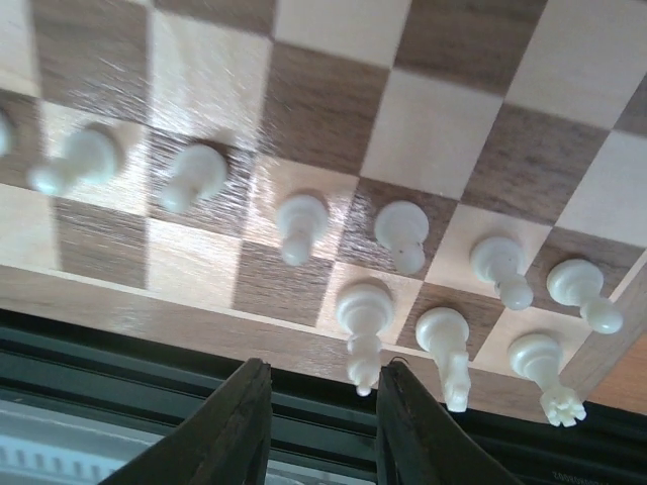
Which is closer to where the photo was taken from, the black rail seen at (153, 354) or the bishop seen at (363, 319)? Answer: The bishop
Determine whether the spot at pixel (157, 306) or the board seen at (334, 112) is closer to the camera. Answer: The board seen at (334, 112)
Where along the depth axis is the knight seen at (445, 343), counting from the camera? I need it in inches. Roughly is fine. Answer: ~5in
Which object has the greater depth, the rook seen at (541, 367) or the spot at pixel (424, 375)? Answer: The spot at pixel (424, 375)
Who's farther from the camera here, the spot at pixel (171, 206) or the spot at pixel (42, 432)? Answer: The spot at pixel (42, 432)
